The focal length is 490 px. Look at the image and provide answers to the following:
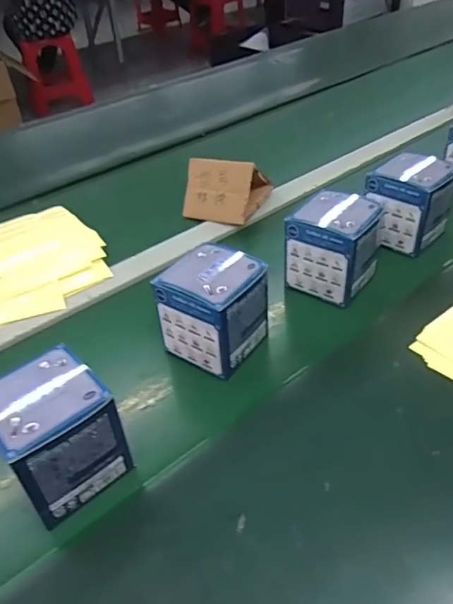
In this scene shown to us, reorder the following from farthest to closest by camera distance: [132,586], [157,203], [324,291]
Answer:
[157,203]
[324,291]
[132,586]

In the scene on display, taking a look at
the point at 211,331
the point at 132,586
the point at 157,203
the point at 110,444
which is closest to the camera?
the point at 132,586

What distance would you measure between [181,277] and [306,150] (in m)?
1.70

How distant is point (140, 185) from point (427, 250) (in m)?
0.64

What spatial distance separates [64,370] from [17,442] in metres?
0.07

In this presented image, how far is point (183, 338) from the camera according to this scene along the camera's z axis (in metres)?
0.48

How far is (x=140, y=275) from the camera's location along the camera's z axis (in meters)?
0.60

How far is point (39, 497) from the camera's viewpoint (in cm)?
35.1

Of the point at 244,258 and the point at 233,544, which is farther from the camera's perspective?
the point at 244,258

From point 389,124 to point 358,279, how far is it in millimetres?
1535

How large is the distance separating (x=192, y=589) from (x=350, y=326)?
0.31 meters

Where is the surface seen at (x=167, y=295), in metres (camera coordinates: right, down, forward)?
(-0.055, -0.006, 0.459)

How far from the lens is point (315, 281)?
1.831 ft

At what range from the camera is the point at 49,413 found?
345 millimetres

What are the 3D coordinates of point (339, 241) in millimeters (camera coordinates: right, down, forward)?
(116, -62, 509)

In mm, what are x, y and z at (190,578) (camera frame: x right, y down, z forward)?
(-25, 189, 334)

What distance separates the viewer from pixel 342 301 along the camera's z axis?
1.815ft

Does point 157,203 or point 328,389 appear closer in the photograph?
point 328,389

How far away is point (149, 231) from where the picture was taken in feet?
3.67

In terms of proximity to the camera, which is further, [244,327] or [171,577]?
[244,327]

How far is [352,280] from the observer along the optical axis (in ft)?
1.75

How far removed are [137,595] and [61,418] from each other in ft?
0.43

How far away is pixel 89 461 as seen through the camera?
36.6 cm
